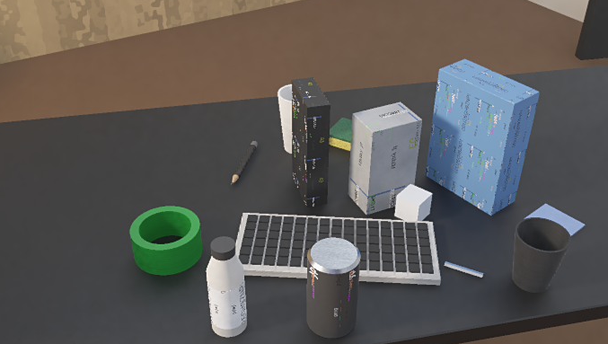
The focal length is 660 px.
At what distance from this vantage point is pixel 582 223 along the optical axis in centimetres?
105.5

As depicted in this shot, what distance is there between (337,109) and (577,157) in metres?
0.473

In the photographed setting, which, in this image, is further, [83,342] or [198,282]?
[198,282]

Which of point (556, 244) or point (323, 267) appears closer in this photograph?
point (323, 267)

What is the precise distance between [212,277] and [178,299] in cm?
13.2

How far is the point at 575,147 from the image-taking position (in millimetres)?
1245

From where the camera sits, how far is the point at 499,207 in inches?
42.55

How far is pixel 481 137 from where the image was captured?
3.375ft

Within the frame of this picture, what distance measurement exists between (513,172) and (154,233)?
1.881 feet

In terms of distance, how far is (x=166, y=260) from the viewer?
944mm

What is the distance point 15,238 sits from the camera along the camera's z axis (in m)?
1.024

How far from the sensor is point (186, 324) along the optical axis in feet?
2.893

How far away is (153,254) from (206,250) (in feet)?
0.304

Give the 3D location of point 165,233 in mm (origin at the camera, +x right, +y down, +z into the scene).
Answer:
(-214, 96, 1027)

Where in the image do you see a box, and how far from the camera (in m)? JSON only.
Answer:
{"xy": [383, 155], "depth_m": 1.019}

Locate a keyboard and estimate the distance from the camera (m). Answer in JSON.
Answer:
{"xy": [374, 239], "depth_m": 0.999}

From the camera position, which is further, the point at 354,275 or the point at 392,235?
the point at 392,235

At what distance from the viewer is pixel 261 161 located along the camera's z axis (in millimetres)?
1202

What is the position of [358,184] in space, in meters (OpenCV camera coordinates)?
(0.089, 0.020, 1.071)

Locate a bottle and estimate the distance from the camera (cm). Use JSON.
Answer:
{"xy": [226, 288], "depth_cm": 81.5}
